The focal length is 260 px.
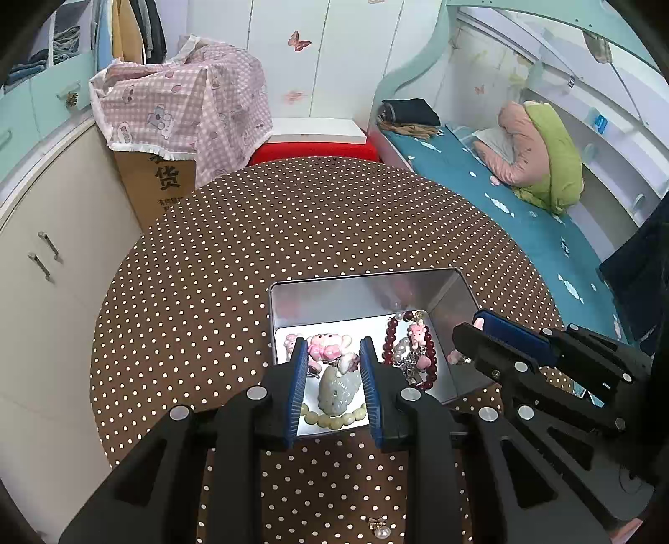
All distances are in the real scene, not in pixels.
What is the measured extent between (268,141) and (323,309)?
4.152ft

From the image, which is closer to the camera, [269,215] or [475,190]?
[269,215]

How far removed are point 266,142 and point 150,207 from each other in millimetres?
662

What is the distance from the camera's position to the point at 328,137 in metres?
1.222

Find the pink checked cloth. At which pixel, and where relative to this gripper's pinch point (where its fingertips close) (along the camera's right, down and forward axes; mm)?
(184,100), offset (-455, -578, 406)

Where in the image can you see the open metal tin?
(364, 278)

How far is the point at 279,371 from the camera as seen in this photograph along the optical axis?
0.316ft

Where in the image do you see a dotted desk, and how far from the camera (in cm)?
[251,234], 27.6 cm

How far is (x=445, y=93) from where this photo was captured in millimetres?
1286

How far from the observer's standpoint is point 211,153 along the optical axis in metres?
0.688

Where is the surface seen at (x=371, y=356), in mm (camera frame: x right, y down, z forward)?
(15, 32, 104)

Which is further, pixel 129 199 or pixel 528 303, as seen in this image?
pixel 129 199

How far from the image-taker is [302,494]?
0.450 feet

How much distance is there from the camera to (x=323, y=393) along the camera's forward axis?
18.0cm

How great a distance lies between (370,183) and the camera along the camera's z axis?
368 mm

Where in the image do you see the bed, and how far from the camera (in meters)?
(502,196), 1.058 meters

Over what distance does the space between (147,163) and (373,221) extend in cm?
91.1

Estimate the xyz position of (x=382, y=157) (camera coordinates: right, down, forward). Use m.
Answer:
(0.269, -0.714, 1.359)

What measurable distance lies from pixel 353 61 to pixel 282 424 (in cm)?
167.1

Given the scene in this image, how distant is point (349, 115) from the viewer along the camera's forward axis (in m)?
1.406
